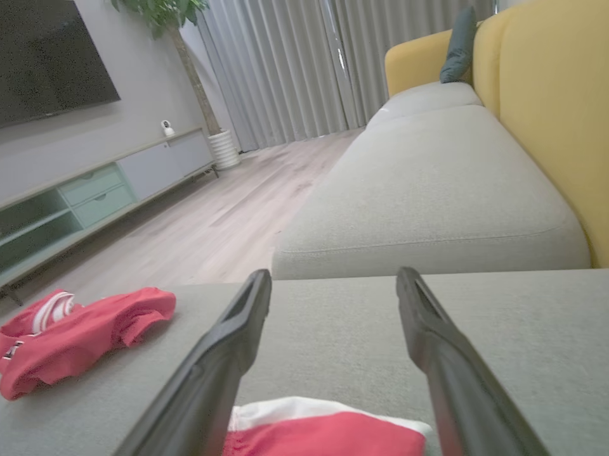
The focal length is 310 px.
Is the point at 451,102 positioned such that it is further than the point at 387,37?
No

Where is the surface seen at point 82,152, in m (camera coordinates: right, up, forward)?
(-1.604, 0.539, 2.395)

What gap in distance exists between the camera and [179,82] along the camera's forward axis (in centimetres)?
335.5

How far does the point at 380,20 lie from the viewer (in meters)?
3.179

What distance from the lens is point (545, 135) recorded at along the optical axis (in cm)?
65.2

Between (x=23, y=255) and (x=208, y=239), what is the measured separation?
106.3cm

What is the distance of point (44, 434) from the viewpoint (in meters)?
0.313

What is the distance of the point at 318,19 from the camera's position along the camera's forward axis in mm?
3352

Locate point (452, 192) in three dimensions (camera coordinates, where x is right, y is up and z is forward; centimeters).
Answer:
(27.7, 6.7, 57.2)

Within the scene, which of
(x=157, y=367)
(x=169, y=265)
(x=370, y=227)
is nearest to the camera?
(x=157, y=367)

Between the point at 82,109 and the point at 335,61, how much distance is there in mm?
2408

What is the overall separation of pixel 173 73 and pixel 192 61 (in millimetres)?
284

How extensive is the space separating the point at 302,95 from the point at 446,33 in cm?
186.0

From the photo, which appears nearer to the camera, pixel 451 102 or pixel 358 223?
pixel 358 223

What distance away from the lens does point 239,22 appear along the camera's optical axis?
3609mm

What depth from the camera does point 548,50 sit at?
64.0 cm

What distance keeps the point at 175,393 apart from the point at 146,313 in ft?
1.325

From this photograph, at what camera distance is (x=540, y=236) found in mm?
445

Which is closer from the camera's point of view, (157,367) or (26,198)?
(157,367)

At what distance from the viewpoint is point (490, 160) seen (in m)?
0.670

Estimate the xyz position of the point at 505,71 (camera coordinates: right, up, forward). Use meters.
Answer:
(0.718, 0.562, 1.095)

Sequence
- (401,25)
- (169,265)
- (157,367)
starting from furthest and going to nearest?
(401,25), (169,265), (157,367)

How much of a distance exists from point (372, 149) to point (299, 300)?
77.2cm
